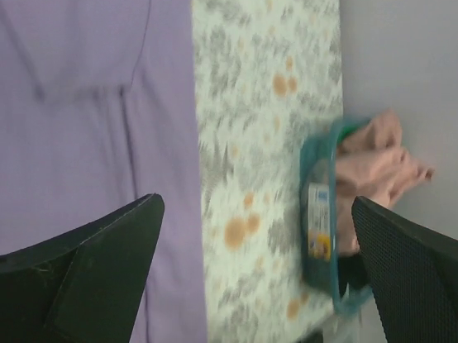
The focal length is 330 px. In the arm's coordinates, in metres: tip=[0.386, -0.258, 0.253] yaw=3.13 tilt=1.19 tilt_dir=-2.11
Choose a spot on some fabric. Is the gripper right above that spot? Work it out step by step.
Fabric: pixel (78, 155)
Where the gripper would land: (55, 190)
Error right in the image ≈ 0.019 m
Error up in the image ≈ 0.033 m
Image right, in the arm's axes = (cos(yaw), sin(yaw)) = (cos(3.13), sin(3.13)) = (-1.000, 0.012)
Image up, in the arm's axes = (-sin(yaw), cos(yaw)) = (-0.012, -1.000)
Move = error right × image right + error up × image up = 0.019 × (-1.000, 0.012) + 0.033 × (-0.012, -1.000) = (-0.019, -0.033) m
Target = tip + move = (0.386, -0.258) + (-0.019, -0.033) = (0.367, -0.291) m
Distance to move = √((-0.019)² + (-0.033)²) = 0.038 m
Lined up (within 0.02 m)? 0.038 ≥ 0.02, so no
